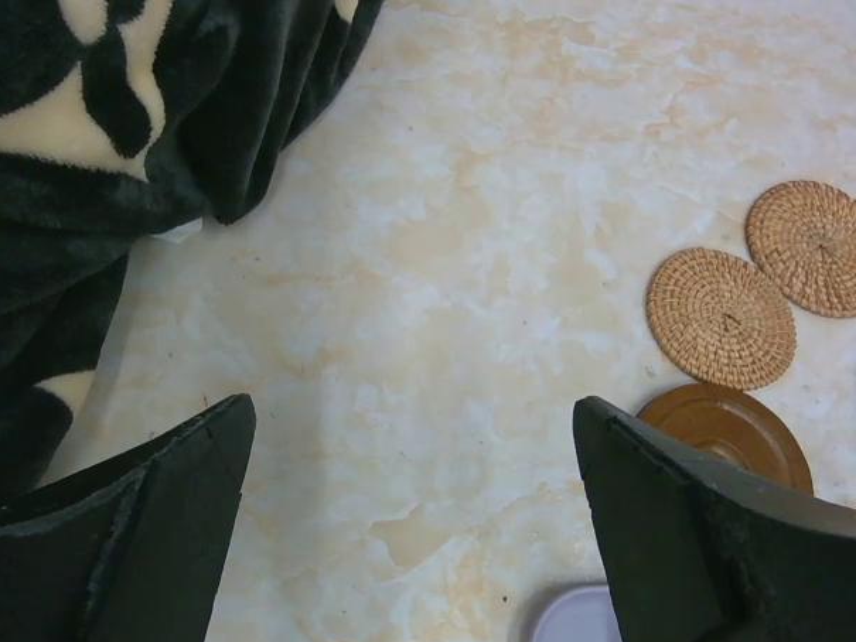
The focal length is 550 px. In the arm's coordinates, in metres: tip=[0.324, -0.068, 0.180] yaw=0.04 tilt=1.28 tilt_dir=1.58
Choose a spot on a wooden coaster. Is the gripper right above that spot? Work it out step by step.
Wooden coaster: at (712, 417)
Spot straight below the gripper: (387, 496)
Offset right in the picture: about 0.190 m
Offset up in the picture: about 0.046 m
Picture right, in the arm's axes = (cos(yaw), sin(yaw)) = (cos(0.04), sin(0.04)) = (0.999, 0.040)
Picture up, in the arm's axes = (-sin(yaw), cos(yaw)) = (-0.040, 0.999)
Move = offset right * picture right + offset up * picture up = 0.190 * (0.999, 0.040) + 0.046 * (-0.040, 0.999) = (0.188, 0.054) m
Goal = tip + move = (0.324, -0.068) + (0.188, 0.054) = (0.512, -0.014) m
Length of the move = sqrt(0.188^2 + 0.054^2) = 0.196 m
Lined up (within 0.02 m)? 0.196 >= 0.02, so no
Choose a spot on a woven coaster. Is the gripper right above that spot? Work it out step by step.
Woven coaster: at (719, 318)
Spot straight below the gripper: (387, 496)
Offset right in the picture: about 0.211 m
Offset up in the picture: about 0.114 m
Picture right, in the arm's axes = (cos(yaw), sin(yaw)) = (cos(0.04), sin(0.04)) = (0.999, 0.040)
Picture up, in the arm's axes = (-sin(yaw), cos(yaw)) = (-0.040, 0.999)
Move = offset right * picture right + offset up * picture up = 0.211 * (0.999, 0.040) + 0.114 * (-0.040, 0.999) = (0.206, 0.122) m
Goal = tip + move = (0.324, -0.068) + (0.206, 0.122) = (0.530, 0.054) m
Length of the move = sqrt(0.206^2 + 0.122^2) = 0.239 m
Lined up (within 0.02 m)? 0.239 >= 0.02, so no
